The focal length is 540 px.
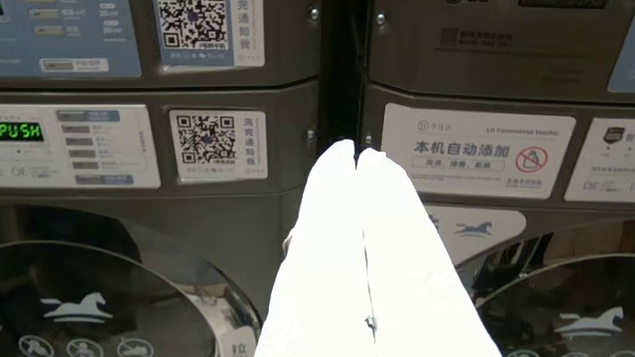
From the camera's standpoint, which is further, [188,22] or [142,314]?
[142,314]

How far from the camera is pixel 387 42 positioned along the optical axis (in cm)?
55.1

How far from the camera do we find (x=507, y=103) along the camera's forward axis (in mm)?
565

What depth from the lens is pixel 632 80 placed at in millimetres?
545

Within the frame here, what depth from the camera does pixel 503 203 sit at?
64.0cm

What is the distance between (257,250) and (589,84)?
420mm

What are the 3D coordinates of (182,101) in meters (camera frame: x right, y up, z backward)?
(-0.140, 0.079, -0.570)

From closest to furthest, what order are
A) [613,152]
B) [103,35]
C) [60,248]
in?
[103,35]
[613,152]
[60,248]

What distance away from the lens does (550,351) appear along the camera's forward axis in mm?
821

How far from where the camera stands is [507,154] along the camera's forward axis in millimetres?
601

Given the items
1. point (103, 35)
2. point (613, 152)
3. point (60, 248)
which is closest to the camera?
point (103, 35)

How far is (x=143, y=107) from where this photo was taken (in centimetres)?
56.9

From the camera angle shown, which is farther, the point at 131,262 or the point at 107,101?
the point at 131,262

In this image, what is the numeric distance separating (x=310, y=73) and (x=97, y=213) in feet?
0.999

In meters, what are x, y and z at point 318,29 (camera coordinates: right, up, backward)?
(0.001, 0.150, -0.559)

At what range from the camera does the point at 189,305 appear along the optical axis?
0.769m

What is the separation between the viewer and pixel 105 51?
0.531 m

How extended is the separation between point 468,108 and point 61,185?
0.459m

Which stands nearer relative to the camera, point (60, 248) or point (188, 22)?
point (188, 22)

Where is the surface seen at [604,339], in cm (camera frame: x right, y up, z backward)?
(42.5, -23.9, -80.9)

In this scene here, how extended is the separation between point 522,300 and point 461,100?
35.0 cm

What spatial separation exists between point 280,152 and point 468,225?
0.243 metres

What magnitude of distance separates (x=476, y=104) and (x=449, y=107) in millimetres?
26
